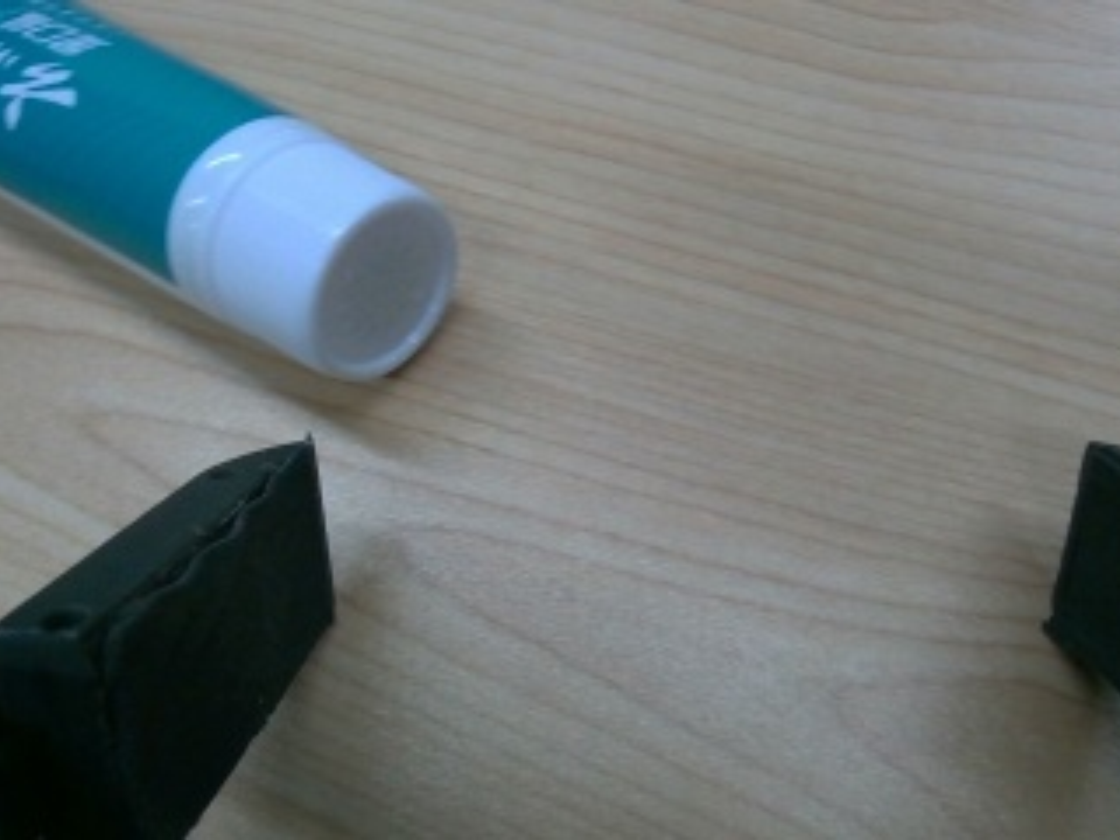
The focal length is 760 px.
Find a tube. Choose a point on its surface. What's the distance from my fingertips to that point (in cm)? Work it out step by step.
Where the fingertips would meet: pixel (685, 463), depth: about 11.2 cm
Tube: pixel (201, 183), depth: about 9.4 cm
Ahead = object depth - fingertip depth = 9.4 - 11.2 = -1.8 cm
Right of the fingertips: about -6.2 cm
Down from the fingertips: about -3.6 cm
Straight-line distance = sqrt(ahead^2 + right^2 + down^2) = sqrt((-1.8)^2 + (-6.2)^2 + (-3.6)^2) = 7.4 cm
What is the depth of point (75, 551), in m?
0.104
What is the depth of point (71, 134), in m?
0.101
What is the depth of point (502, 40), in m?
0.145
